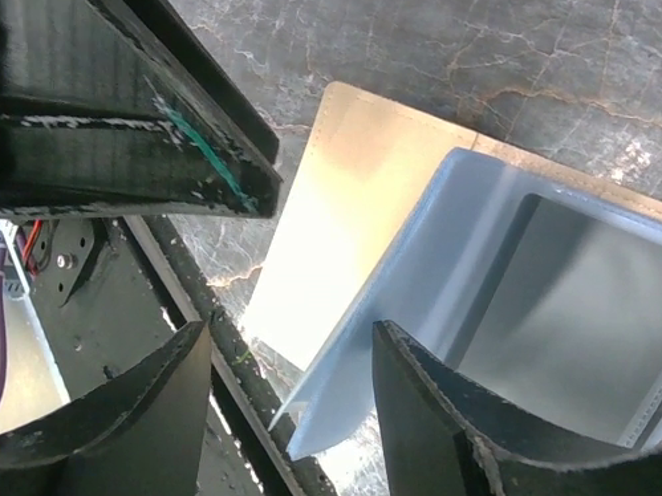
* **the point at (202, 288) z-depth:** 11.4 inches.
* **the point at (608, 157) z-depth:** 6.8 inches.
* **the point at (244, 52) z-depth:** 10.8 inches.
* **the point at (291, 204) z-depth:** 9.8 inches.
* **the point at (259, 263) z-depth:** 10.3 inches.
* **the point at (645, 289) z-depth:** 6.4 inches.
